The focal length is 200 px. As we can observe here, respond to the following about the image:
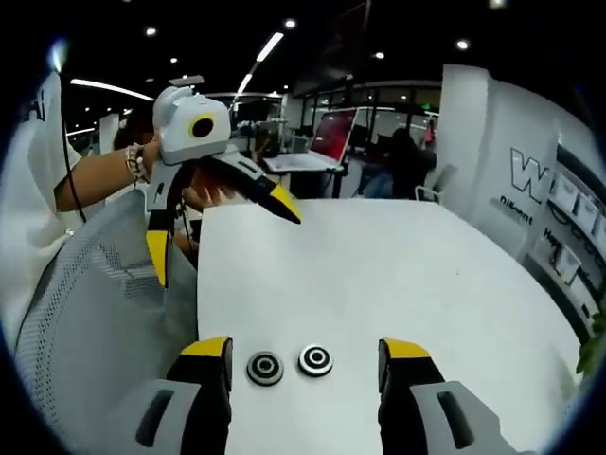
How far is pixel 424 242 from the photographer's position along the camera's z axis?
21.47 inches

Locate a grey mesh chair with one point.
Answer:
(84, 314)

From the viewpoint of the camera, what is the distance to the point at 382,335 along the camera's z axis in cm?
26.7

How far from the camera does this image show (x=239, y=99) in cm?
367.0

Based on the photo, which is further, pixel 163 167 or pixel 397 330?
pixel 397 330

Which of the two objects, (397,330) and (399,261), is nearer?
(397,330)

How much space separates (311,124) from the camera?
4.36m

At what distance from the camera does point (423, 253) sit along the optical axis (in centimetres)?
48.7

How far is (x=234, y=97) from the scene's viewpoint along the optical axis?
3608 millimetres

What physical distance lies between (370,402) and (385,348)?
0.559 feet

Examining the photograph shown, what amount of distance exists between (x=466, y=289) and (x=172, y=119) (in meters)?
0.62

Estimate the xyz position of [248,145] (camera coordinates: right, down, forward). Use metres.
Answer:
(-1.010, -1.677, 3.159)

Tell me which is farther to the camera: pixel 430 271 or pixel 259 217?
pixel 259 217

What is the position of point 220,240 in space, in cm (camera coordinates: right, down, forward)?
(-19.3, 0.0, 42.4)

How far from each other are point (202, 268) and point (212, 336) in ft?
0.49

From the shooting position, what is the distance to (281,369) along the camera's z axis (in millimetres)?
196

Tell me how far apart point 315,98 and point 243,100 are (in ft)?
5.63

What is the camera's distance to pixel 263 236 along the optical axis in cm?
45.8
